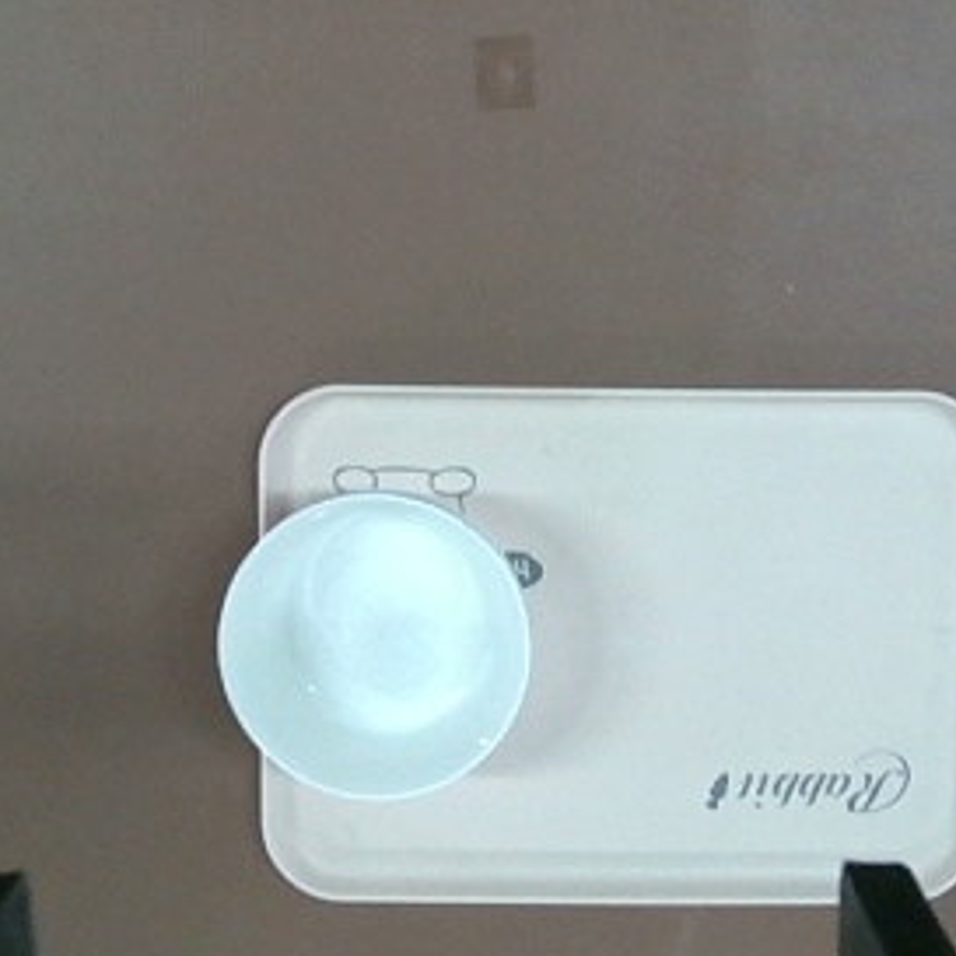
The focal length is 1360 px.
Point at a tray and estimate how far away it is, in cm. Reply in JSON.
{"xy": [754, 572], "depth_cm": 57.2}
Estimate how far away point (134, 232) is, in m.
0.56
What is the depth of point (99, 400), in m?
0.57
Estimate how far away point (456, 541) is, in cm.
53.5
